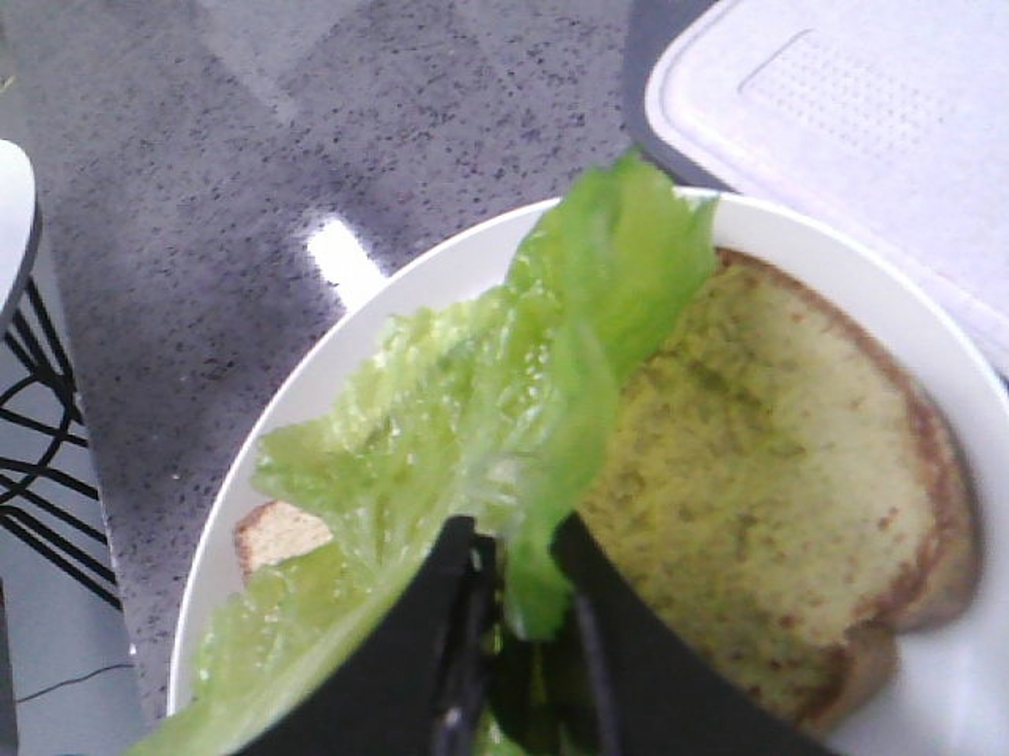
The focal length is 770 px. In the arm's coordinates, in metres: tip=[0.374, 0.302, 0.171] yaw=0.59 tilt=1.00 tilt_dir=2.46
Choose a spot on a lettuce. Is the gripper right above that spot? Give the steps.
Lettuce: pixel (481, 408)
Spot straight below the gripper: (519, 572)
Gap right in the image ≈ -0.003 m
Gap up in the image ≈ 0.026 m
Image right, in the arm's axes = (cos(yaw), sin(yaw)) = (cos(0.59), sin(0.59)) = (0.831, 0.556)
Image up, in the arm's axes = (-sin(yaw), cos(yaw)) = (-0.556, 0.831)
Move = gap right × image right + gap up × image up = -0.003 × (0.831, 0.556) + 0.026 × (-0.556, 0.831) = (-0.017, 0.020) m
New position = tip + move = (0.374, 0.302) + (-0.017, 0.020) = (0.357, 0.322) m
Distance to move = √((-0.017)² + 0.020²) = 0.026 m
Lined up (within 0.02 m)? 0.026 ≥ 0.02, so no
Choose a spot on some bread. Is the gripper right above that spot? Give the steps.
Bread: pixel (779, 500)
Spot straight below the gripper: (519, 572)
Gap right in the image ≈ 0.036 m
Gap up in the image ≈ 0.017 m
Image right, in the arm's axes = (cos(yaw), sin(yaw)) = (cos(0.59), sin(0.59)) = (0.831, 0.556)
Image up, in the arm's axes = (-sin(yaw), cos(yaw)) = (-0.556, 0.831)
Move = gap right × image right + gap up × image up = 0.036 × (0.831, 0.556) + 0.017 × (-0.556, 0.831) = (0.020, 0.034) m
New position = tip + move = (0.374, 0.302) + (0.020, 0.034) = (0.394, 0.336) m
Distance to move = √(0.020² + 0.034²) = 0.039 m
Lined up (within 0.02 m)? 0.039 ≥ 0.02, so no
